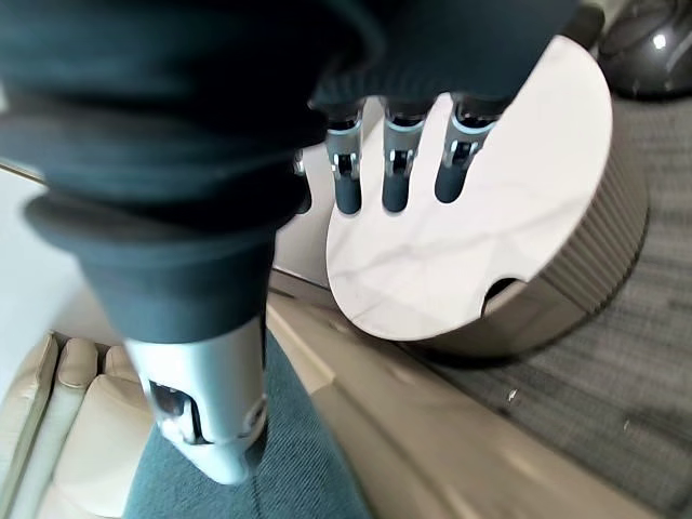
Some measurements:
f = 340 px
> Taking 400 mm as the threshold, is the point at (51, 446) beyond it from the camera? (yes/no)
yes
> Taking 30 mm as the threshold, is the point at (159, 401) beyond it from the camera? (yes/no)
yes
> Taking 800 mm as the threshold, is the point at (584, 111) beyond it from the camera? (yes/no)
no
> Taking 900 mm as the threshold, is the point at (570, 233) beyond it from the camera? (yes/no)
no
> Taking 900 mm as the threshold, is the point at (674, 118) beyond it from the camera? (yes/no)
no
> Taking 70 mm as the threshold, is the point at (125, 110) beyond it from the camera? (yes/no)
no
